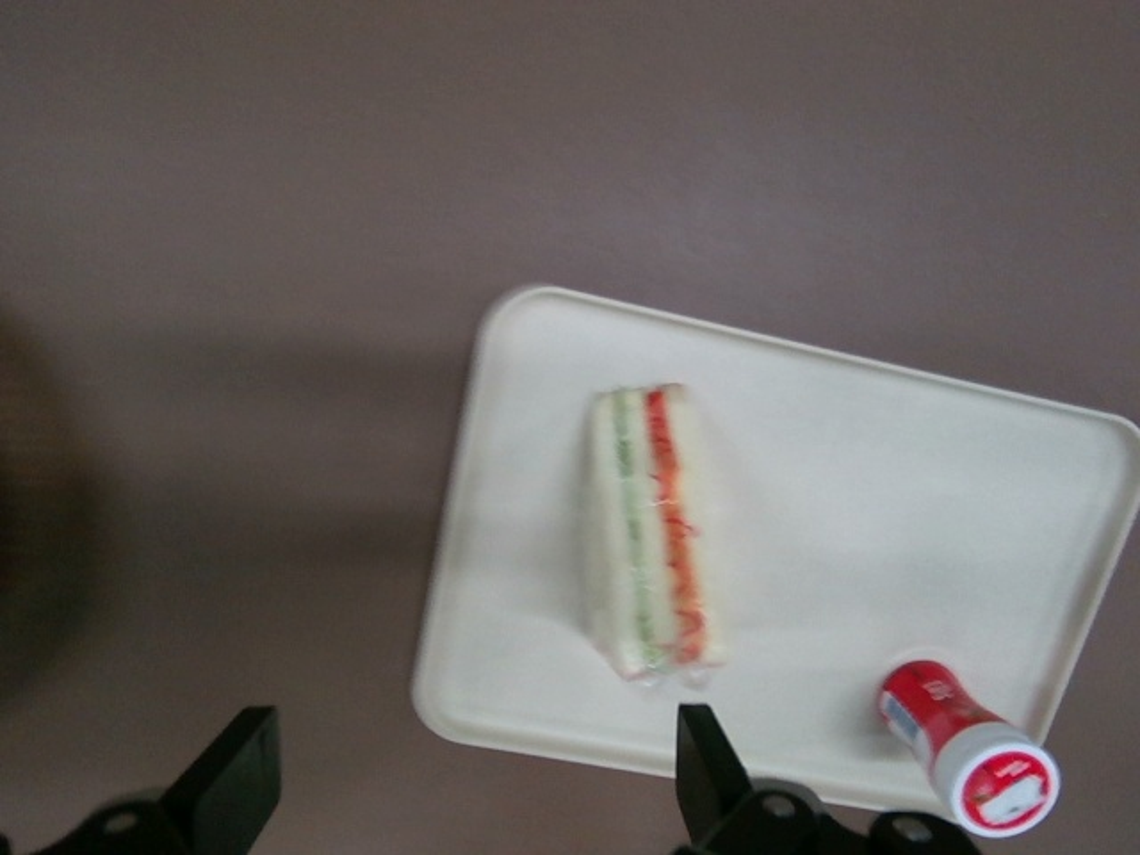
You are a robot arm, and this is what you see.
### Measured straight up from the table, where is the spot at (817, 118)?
0.0 inches

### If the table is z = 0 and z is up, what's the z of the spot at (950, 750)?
2.8 inches

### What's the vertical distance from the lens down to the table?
14.3 inches

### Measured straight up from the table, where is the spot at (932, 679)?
0.7 inches

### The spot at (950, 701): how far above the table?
1.6 inches

